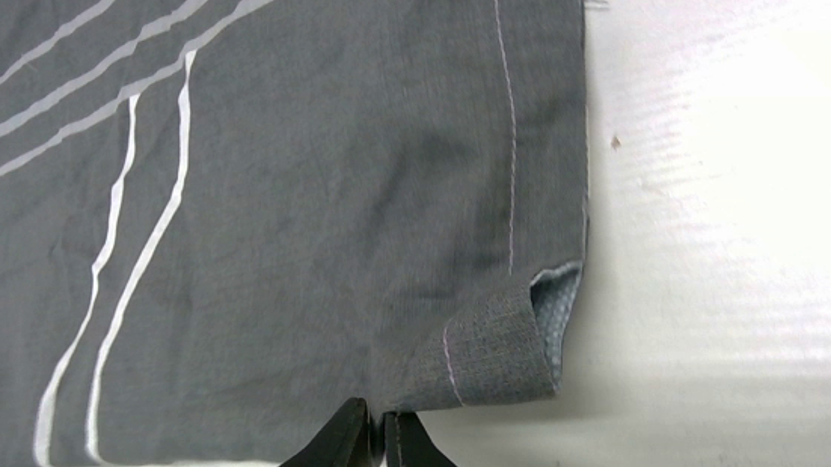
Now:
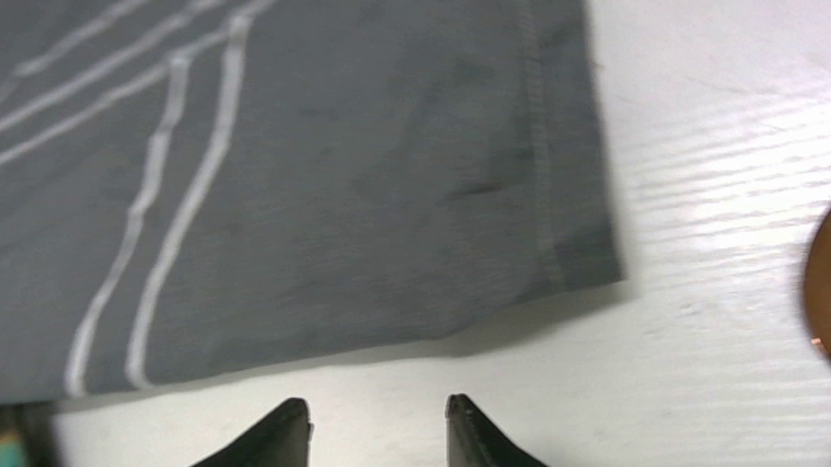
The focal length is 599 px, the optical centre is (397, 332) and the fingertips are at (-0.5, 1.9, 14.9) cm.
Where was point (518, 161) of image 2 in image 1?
[483, 266]
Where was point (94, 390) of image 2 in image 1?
[58, 465]
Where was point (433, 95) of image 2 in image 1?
[397, 170]
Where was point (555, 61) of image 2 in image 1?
[540, 142]
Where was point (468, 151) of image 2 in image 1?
[434, 244]
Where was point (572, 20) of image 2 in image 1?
[565, 92]
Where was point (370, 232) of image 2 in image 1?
[328, 325]
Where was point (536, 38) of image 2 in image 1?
[516, 111]
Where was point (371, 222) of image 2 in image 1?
[330, 313]
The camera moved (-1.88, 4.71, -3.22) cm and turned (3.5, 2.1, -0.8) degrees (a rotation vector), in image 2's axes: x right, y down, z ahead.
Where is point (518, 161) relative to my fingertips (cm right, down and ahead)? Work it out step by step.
In image 1: (483, 266)
Lens distortion: small
With the camera's turn undone = (483, 266) rotated by (-3.5, -2.1, 0.8) degrees = (461, 304)
Disparity in y = 304 − 161 = 143 px
Pixels from centre = 304 − 332 = -28 px
Depth = (focal length × move down − pixels from centre × move ahead) ÷ disparity = (599 × 4.71 − (-28) × (-3.22)) ÷ 143 = (2821.29 − 90.16) ÷ 143 = 2731.13 ÷ 143 = 19.1 cm
Right of the camera = (x − centre x) × depth ÷ focal length = (518 − 397) × 19.1 ÷ 599 = 3.9 cm
Down from the camera = (y − centre y) × depth ÷ focal length = (161 − 332) × 19.1 ÷ 599 = -5.5 cm
Offset = (right, down, depth) − fingertips = (3.9, -5.5, 19.1) − (-0.5, 1.9, 14.9) = (4.4, -7.4, 4.2) cm
If I closed now, would that point be between the fingertips? no
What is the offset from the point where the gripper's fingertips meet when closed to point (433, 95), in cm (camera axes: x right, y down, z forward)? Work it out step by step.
In image 1: (397, 170)
Lens distortion: small
With the camera's turn undone = (397, 170) rotated by (-3.5, -2.1, 0.8) degrees = (377, 208)
Disparity in y = 208 − 95 = 113 px
Pixels from centre = 208 − 332 = -124 px
Depth = (focal length × move down − pixels from centre × move ahead) ÷ disparity = (599 × 4.71 − (-124) × (-3.22)) ÷ 113 = (2821.29 − 399.28) ÷ 113 = 2422.01 ÷ 113 = 21.4 cm
Right of the camera = (x − centre x) × depth ÷ focal length = (433 − 397) × 21.4 ÷ 599 = 1.3 cm
Down from the camera = (y − centre y) × depth ÷ focal length = (95 − 332) × 21.4 ÷ 599 = -8.5 cm
Offset = (right, down, depth) − fingertips = (1.3, -8.5, 21.4) − (-0.5, 1.9, 14.9) = (1.8, -10.4, 6.5) cm
If I closed now, would that point be between the fingertips? no
